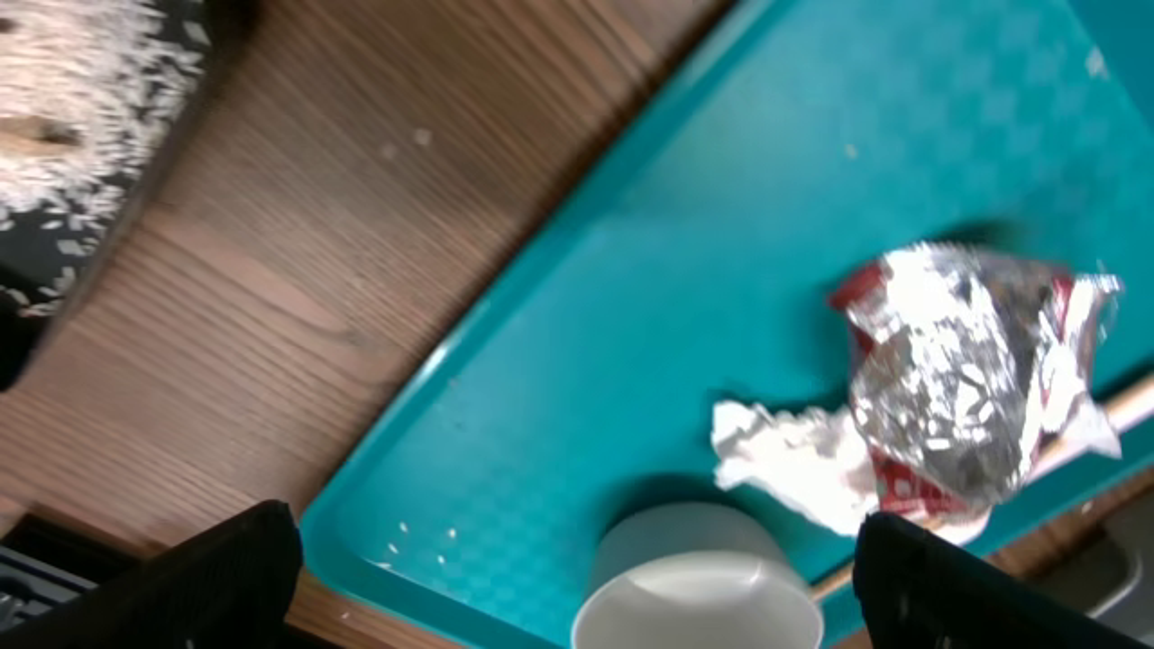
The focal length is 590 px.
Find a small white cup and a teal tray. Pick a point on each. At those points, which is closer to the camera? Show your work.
Small white cup: at (698, 588), depth ~ 31.4 cm
Teal tray: at (862, 127), depth ~ 20.9 cm
Compare the depths: 20.9 < 31.4
Closer to the camera: teal tray
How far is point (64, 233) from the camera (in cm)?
21.7
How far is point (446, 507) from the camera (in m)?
0.30
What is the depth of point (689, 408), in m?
0.27
